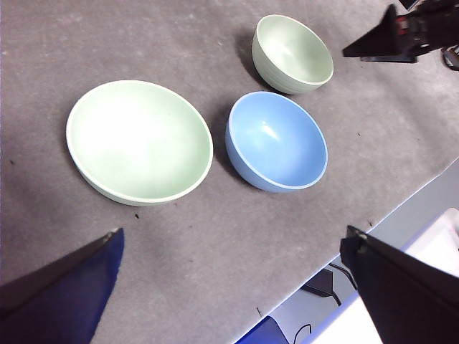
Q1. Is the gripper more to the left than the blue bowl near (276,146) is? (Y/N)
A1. Y

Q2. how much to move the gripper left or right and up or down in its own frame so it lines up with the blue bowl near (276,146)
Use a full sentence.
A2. To line the gripper up with the blue bowl near (276,146) in its own frame, it should move 2.3 inches to the right and 2.1 inches down.

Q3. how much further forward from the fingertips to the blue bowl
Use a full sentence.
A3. Along the gripper's pointing direction, the blue bowl lies ahead of the fingertips by 12.6 inches.

